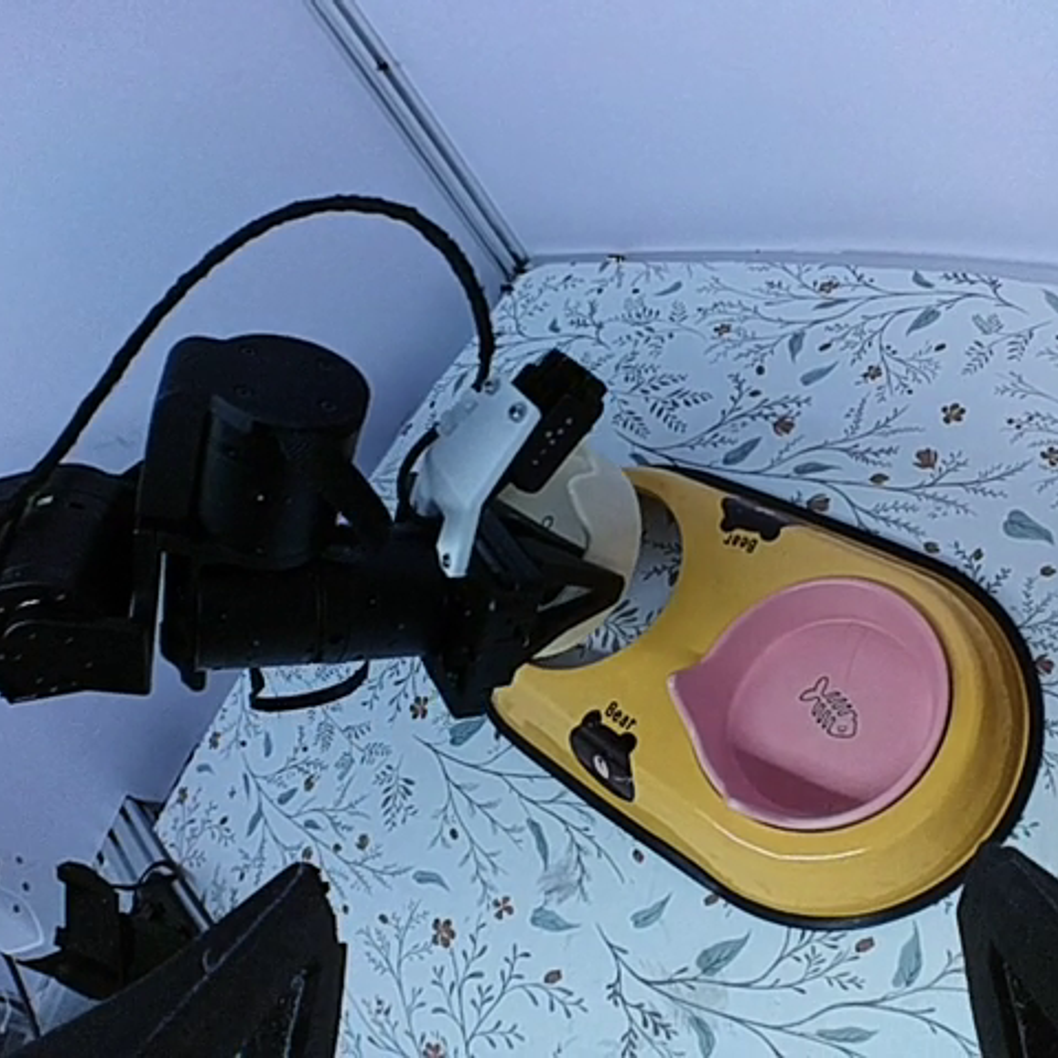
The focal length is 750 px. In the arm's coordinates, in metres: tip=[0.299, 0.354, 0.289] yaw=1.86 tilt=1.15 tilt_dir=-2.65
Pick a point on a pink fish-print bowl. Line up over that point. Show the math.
Pink fish-print bowl: at (827, 708)
Spot straight below the gripper: (903, 974)
Offset right in the picture ≈ -0.017 m
Offset up in the picture ≈ 0.136 m
Picture right, in the arm's axes = (cos(yaw), sin(yaw)) = (cos(1.86), sin(1.86)) = (-0.285, 0.958)
Picture up, in the arm's axes = (-sin(yaw), cos(yaw)) = (-0.958, -0.285)
Move = offset right · picture right + offset up · picture up = -0.017 · (-0.285, 0.958) + 0.136 · (-0.958, -0.285) = (-0.125, -0.055) m
New position = tip + move = (0.299, 0.354) + (-0.125, -0.055) = (0.174, 0.299) m
Distance to move = √((-0.125)² + (-0.055)²) = 0.137 m
Lined up before moving (within 0.02 m)? 0.137 ≥ 0.02, so no
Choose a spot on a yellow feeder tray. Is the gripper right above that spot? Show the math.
Yellow feeder tray: at (695, 552)
Spot straight below the gripper: (903, 974)
Offset right in the picture ≈ -0.072 m
Offset up in the picture ≈ 0.235 m
Picture right, in the arm's axes = (cos(yaw), sin(yaw)) = (cos(1.86), sin(1.86)) = (-0.285, 0.958)
Picture up, in the arm's axes = (-sin(yaw), cos(yaw)) = (-0.958, -0.285)
Move = offset right · picture right + offset up · picture up = -0.072 · (-0.285, 0.958) + 0.235 · (-0.958, -0.285) = (-0.205, -0.136) m
New position = tip + move = (0.299, 0.354) + (-0.205, -0.136) = (0.094, 0.218) m
Distance to move = √((-0.205)² + (-0.136)²) = 0.246 m
Lined up (within 0.02 m)? 0.246 ≥ 0.02, so no
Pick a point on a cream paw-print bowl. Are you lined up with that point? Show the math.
Cream paw-print bowl: at (600, 512)
Spot straight below the gripper: (903, 974)
Offset right in the picture ≈ -0.099 m
Offset up in the picture ≈ 0.226 m
Picture right, in the arm's axes = (cos(yaw), sin(yaw)) = (cos(1.86), sin(1.86)) = (-0.285, 0.958)
Picture up, in the arm's axes = (-sin(yaw), cos(yaw)) = (-0.958, -0.285)
Move = offset right · picture right + offset up · picture up = -0.099 · (-0.285, 0.958) + 0.226 · (-0.958, -0.285) = (-0.188, -0.159) m
New position = tip + move = (0.299, 0.354) + (-0.188, -0.159) = (0.111, 0.195) m
Distance to move = √((-0.188)² + (-0.159)²) = 0.246 m
Lined up (within 0.02 m)? 0.246 ≥ 0.02, so no
